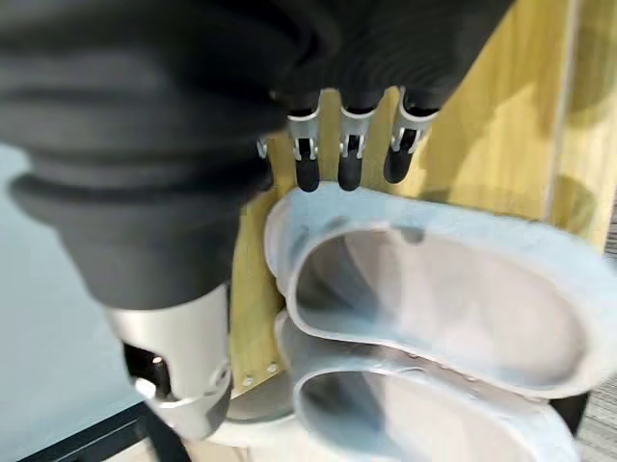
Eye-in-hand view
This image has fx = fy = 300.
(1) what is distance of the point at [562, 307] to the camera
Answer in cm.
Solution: 11.6
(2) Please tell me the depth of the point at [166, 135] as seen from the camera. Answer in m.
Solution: 0.038
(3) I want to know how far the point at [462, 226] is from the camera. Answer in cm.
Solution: 13.0
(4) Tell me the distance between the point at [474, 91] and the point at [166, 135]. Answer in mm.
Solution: 105
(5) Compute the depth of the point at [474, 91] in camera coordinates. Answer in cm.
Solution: 9.9
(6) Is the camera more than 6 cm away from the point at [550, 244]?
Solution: yes
